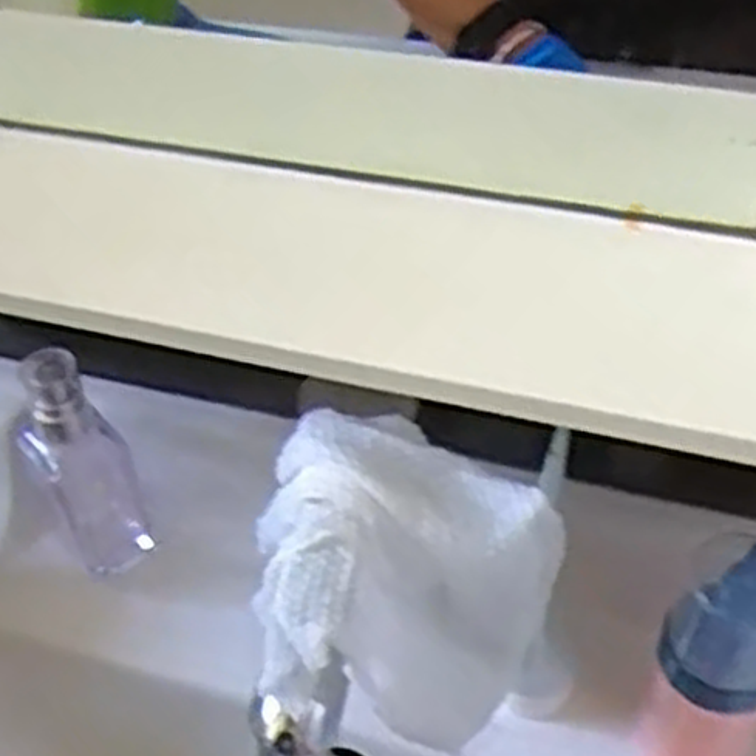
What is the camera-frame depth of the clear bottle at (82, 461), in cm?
58.1
